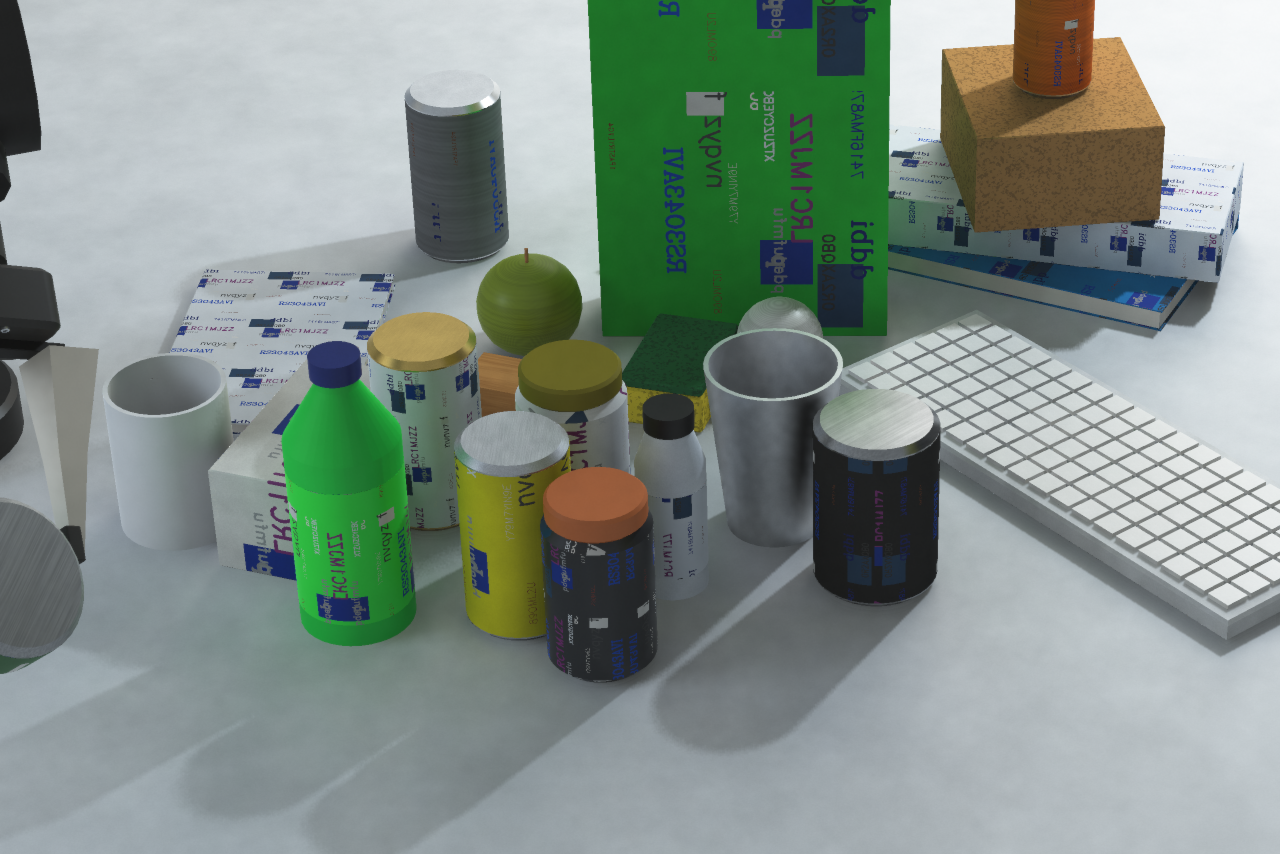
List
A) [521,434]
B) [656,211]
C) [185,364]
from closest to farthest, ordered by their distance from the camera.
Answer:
[521,434], [185,364], [656,211]

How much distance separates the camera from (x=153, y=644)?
1.88 metres

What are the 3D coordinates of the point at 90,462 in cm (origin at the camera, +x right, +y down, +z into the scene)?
(-35.1, 2.3, 204.9)

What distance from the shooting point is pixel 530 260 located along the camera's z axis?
212.0cm

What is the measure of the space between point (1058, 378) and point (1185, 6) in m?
0.60

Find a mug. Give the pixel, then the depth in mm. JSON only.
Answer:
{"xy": [167, 446], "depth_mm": 1922}

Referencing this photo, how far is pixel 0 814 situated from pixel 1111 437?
0.72 m

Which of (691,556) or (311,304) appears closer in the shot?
(691,556)

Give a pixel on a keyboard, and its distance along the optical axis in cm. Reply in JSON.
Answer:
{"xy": [1095, 467], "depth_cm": 197.7}

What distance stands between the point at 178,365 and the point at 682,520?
338 mm

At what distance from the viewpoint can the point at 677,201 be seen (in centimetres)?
210.1

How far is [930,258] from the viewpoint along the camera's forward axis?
2.21 meters

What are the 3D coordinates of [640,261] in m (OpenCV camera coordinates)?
(0.000, -0.110, 2.127)

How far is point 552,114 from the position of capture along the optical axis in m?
2.44

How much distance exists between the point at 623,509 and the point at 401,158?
2.212 feet

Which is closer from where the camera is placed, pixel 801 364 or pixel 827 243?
pixel 801 364

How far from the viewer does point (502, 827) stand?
5.675ft

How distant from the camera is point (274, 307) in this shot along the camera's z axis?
2.19 meters

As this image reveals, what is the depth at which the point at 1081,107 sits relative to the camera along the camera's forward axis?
7.059 feet
